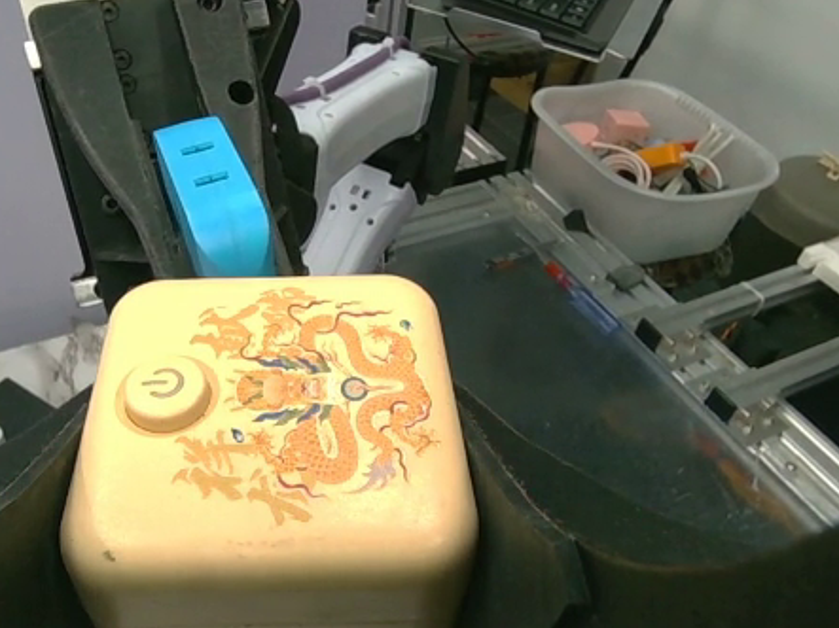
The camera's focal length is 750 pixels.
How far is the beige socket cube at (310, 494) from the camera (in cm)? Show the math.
Physical span ≈ 5.4 cm
Endpoints: (70, 499), (471, 492)
Span in pixels = √((471 - 70)² + (499 - 492)²) = 401 px
Distance from the camera = focal length · physical span / span in pixels = 750 · 5.4 / 401 = 10.1 cm
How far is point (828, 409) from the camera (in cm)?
80.5
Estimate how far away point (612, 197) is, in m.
1.042
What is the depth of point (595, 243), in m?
0.981
